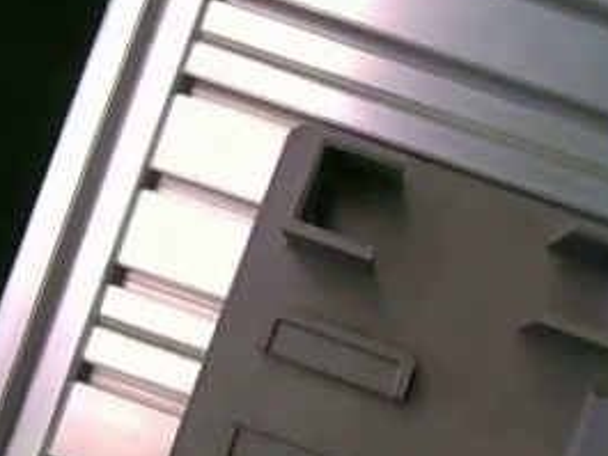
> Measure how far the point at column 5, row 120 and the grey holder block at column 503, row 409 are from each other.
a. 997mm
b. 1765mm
a
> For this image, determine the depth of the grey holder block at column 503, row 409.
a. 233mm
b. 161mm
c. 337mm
c
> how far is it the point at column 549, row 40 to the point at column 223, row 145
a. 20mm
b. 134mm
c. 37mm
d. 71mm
b
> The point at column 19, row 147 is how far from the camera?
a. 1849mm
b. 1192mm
b
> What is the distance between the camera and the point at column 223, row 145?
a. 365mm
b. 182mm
a
